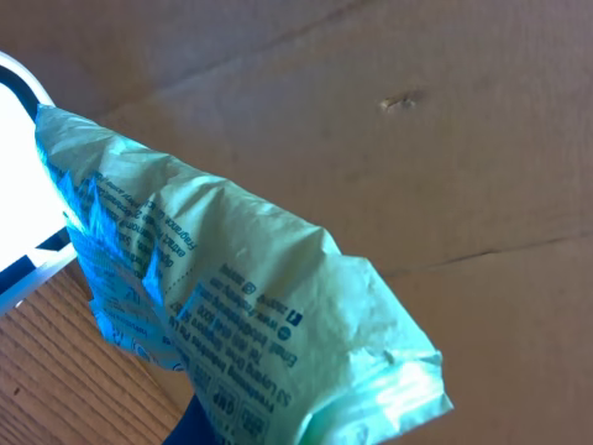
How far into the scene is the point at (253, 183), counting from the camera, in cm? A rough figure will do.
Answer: Roughly 22 cm from the viewpoint.
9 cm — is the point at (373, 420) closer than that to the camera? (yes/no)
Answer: Yes.
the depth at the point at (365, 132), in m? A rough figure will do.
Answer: Maybe 0.20 m.
